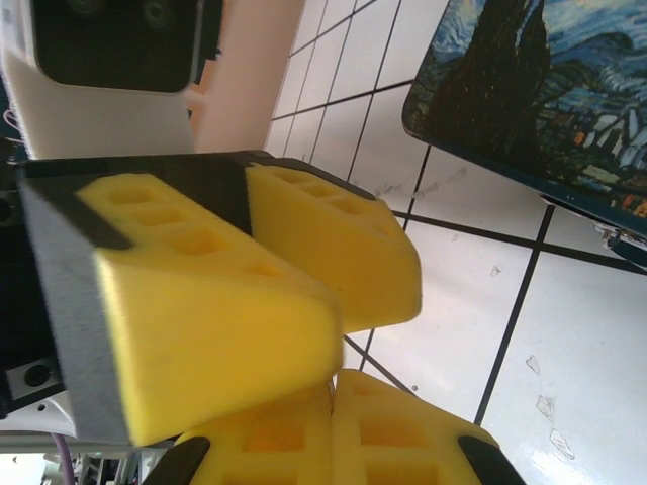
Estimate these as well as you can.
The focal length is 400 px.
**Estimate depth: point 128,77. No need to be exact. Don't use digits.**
eleven centimetres

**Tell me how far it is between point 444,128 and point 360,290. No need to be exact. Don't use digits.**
eight centimetres

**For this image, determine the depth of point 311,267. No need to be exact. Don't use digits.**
ten centimetres

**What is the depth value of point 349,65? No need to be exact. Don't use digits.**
forty-one centimetres

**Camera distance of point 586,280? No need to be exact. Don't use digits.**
sixteen centimetres

